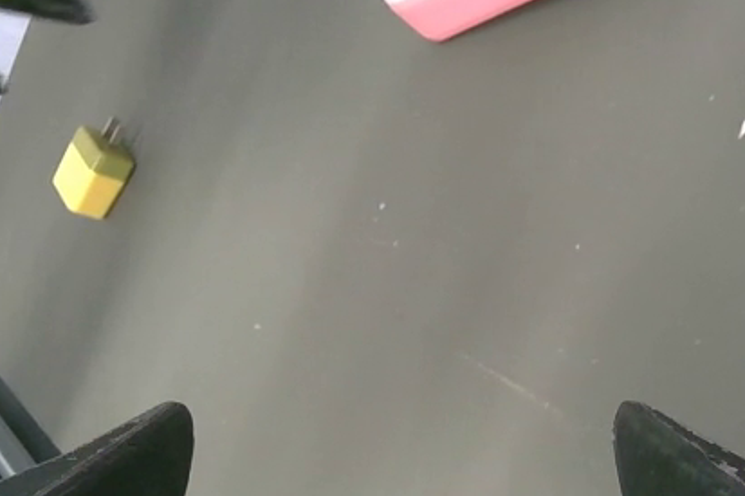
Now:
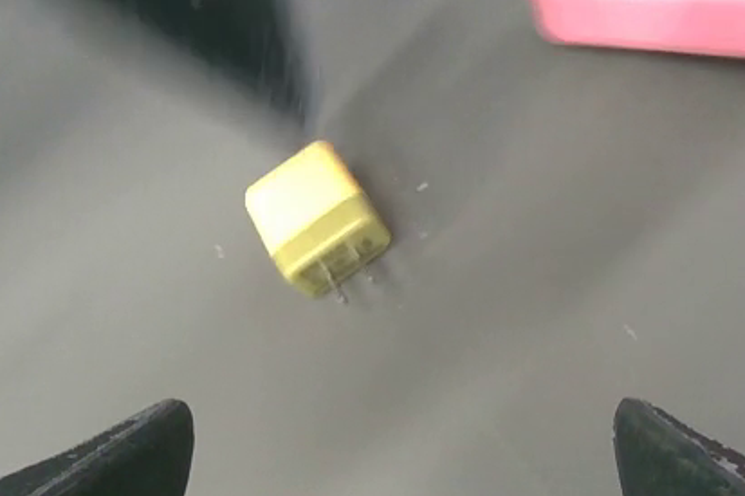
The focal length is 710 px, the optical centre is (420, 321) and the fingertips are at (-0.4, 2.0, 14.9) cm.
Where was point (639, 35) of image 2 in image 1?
[491, 5]
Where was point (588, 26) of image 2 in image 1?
[450, 18]
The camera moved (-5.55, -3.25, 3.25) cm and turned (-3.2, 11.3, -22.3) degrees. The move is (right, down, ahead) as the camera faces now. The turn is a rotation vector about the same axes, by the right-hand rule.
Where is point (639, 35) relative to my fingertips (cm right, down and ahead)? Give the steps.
In image 1: (491, 5)
Lens distortion: small
Corrected for the turn = (491, 5) rotated by (3.2, -11.3, 22.3) degrees = (478, -12)
Parallax in x = 478 - 639 = -161 px
Pixels from centre = 478 - 420 = 58 px
Depth = (focal length · move right - pixels from centre · move ahead) / parallax = (710 · (-5.55) - 58 · 3.25) / (-161) = (-3940.5 - 188.5) / (-161) = -4129 / (-161) = 25.6 cm
Right of the camera ≈ 8.0 cm
Down from the camera ≈ -10.5 cm
Offset = (right, down, depth) - fingertips = (8.0, -10.5, 25.6) - (-0.4, 2.0, 14.9) = (8.4, -12.5, 10.7) cm
If I closed now, would that point be between the fingertips? no
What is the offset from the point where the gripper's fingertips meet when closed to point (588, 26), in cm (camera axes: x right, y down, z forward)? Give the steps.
In image 1: (450, 18)
Lens distortion: small
Corrected for the turn = (450, 18) rotated by (3.2, -11.3, 22.3) degrees = (435, -20)
Parallax in x = 435 - 588 = -153 px
Pixels from centre = 435 - 420 = 15 px
Depth = (focal length · move right - pixels from centre · move ahead) / parallax = (710 · (-5.55) - 15 · 3.25) / (-153) = (-3940.5 - 48.75) / (-153) = -3989.25 / (-153) = 26.1 cm
Right of the camera ≈ 6.3 cm
Down from the camera ≈ -11.0 cm
Offset = (right, down, depth) - fingertips = (6.3, -11.0, 26.1) - (-0.4, 2.0, 14.9) = (6.7, -13.0, 11.2) cm
If I closed now, would that point be between the fingertips? no
